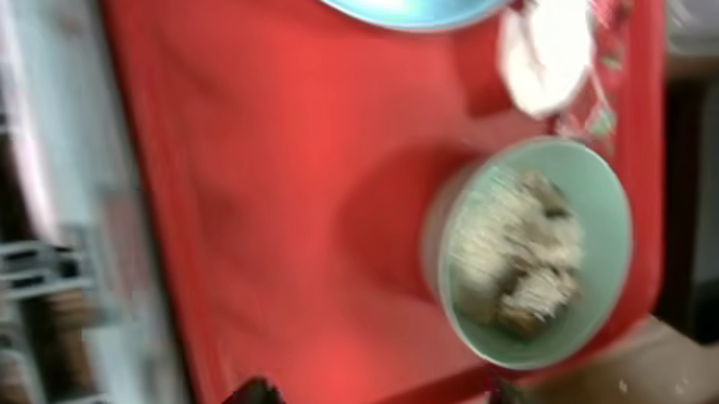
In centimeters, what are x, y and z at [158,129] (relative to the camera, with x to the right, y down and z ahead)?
(-8.6, -3.1, 22.4)

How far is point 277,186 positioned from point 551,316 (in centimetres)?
16.9

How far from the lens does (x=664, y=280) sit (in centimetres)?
33.2

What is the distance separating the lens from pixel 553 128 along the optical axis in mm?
300

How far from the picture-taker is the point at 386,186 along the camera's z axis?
0.270 metres

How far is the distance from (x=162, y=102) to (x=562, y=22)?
0.196 meters

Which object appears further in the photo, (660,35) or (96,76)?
(660,35)

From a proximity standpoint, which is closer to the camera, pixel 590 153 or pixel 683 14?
pixel 590 153

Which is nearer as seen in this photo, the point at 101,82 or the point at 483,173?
the point at 101,82

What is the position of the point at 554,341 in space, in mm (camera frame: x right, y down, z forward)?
(110, 79, 279)

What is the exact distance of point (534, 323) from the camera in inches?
11.11

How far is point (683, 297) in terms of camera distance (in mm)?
322

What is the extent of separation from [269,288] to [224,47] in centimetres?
11.5

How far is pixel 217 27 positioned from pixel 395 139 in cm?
10.0

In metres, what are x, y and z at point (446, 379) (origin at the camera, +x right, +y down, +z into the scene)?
(0.052, 0.106, 0.297)

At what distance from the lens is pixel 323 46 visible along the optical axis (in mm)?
249

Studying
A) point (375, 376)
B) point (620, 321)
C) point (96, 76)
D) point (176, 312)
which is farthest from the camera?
point (620, 321)

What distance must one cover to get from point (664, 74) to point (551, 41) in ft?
0.371

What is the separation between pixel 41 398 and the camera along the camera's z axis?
21.4 centimetres

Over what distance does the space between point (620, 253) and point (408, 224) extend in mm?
122

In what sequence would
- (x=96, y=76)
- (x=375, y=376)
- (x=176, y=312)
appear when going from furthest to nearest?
(x=375, y=376)
(x=176, y=312)
(x=96, y=76)

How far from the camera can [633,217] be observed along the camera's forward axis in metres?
0.325

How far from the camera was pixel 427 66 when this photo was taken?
0.269 meters
